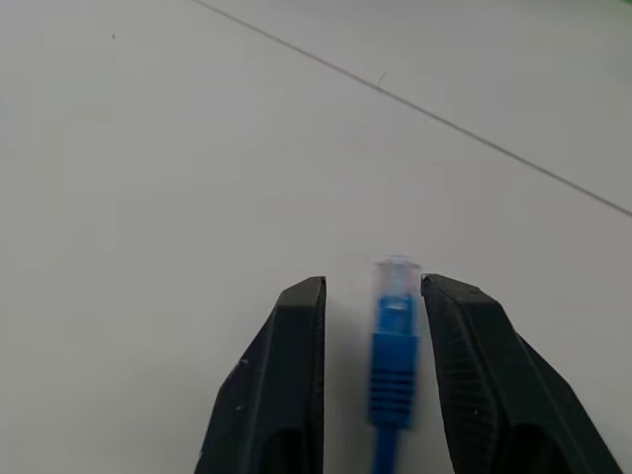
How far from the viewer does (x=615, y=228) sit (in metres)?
0.140

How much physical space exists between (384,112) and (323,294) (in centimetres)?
9.9

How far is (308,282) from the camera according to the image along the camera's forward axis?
8.5 cm

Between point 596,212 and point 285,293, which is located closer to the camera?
point 285,293

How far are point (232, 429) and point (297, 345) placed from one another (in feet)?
0.049

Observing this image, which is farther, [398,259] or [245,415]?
[398,259]

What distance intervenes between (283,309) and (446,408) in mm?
34

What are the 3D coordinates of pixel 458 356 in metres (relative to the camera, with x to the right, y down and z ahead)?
(0.023, 0.019, 0.071)

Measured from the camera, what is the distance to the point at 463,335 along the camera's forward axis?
69mm

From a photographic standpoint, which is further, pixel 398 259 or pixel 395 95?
pixel 395 95

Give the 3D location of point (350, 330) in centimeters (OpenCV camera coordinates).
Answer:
(0.8, 2.2, 10.4)

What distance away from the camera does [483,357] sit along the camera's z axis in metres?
0.064

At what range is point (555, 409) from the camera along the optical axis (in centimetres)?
5.9

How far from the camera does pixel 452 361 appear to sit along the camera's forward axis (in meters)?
0.075

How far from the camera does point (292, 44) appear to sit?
18.3 centimetres

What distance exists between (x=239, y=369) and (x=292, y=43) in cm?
15.1

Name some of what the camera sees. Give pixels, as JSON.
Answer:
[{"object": "blue Ethernet cable", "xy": [390, 354]}]

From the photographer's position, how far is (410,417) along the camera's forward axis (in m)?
0.090
